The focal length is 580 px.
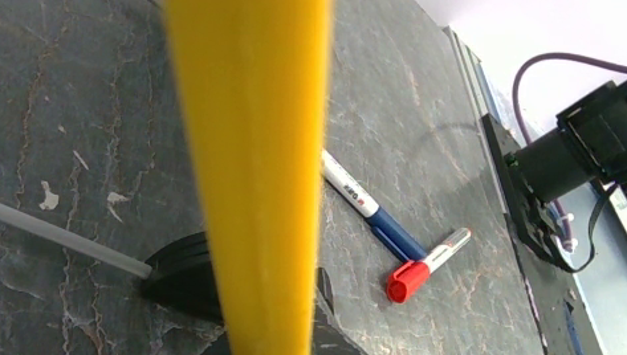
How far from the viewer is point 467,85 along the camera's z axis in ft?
2.330

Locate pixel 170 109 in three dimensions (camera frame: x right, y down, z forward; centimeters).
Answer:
(-6.2, -2.9, 24.9)

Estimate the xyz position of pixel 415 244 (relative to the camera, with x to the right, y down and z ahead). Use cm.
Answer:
(5.9, 3.9, 33.3)

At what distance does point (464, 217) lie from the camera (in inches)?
17.53

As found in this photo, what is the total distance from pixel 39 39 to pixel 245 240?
0.648ft

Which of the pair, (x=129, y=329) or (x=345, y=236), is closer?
(x=129, y=329)

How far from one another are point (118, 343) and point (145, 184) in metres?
0.065

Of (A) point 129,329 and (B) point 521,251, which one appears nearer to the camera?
(A) point 129,329

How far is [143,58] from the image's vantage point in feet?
0.835

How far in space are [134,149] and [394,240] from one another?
164 millimetres

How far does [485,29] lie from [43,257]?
2.566 ft

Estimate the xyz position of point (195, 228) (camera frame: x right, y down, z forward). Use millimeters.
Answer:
(-46, 20, 219)

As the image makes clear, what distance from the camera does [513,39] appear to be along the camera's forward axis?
33.46 inches

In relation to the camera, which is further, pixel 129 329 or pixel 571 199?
pixel 571 199

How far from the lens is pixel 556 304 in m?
0.493

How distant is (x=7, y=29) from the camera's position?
0.668 feet

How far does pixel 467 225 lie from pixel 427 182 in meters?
0.049

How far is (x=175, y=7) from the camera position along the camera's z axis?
0.039 metres

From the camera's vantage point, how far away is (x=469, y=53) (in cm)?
82.1

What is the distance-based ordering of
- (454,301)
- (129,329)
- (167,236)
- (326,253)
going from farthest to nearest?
1. (454,301)
2. (326,253)
3. (167,236)
4. (129,329)

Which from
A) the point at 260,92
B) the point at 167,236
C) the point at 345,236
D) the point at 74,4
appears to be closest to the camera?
the point at 260,92

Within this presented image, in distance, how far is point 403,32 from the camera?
2.047 ft

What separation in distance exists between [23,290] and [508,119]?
71.6cm
